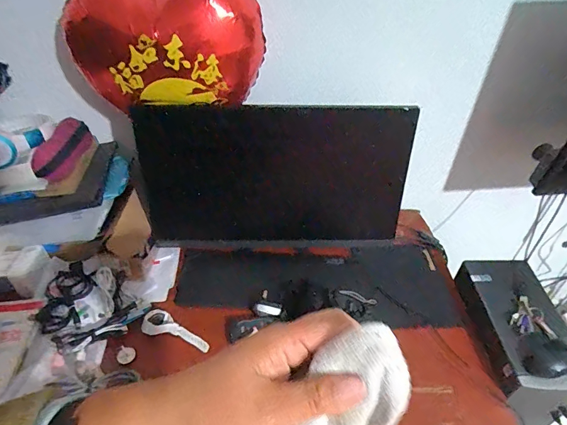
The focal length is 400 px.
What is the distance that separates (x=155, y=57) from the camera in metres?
0.662

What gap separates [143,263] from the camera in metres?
0.904

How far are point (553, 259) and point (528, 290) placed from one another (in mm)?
639

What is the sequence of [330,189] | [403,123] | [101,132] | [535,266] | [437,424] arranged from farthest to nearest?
[535,266] → [101,132] → [330,189] → [403,123] → [437,424]

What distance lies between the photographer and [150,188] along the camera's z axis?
0.864 m

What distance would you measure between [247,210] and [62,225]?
0.402 meters

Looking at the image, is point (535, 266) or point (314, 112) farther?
point (535, 266)

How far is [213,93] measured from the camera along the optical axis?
723 mm

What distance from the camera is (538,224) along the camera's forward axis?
48.07 inches

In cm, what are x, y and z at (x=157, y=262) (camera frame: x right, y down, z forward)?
(-29.7, 11.8, 94.4)

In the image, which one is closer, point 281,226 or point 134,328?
point 134,328

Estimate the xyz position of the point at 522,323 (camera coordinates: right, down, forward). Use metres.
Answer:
(0.461, 0.214, 0.771)

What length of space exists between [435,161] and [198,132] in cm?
65.5

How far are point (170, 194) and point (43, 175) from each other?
0.265 m

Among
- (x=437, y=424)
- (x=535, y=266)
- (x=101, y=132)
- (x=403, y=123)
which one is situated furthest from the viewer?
(x=535, y=266)

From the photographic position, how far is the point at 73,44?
83.5 centimetres

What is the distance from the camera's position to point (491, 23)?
33.83 inches

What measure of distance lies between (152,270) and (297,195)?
1.264ft

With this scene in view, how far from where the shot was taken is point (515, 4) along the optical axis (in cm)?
81.0

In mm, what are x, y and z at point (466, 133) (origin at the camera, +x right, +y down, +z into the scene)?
(462, -200, 1010)

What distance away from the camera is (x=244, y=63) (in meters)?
0.698

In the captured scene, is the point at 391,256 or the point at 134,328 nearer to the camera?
the point at 134,328

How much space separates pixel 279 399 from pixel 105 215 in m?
0.772
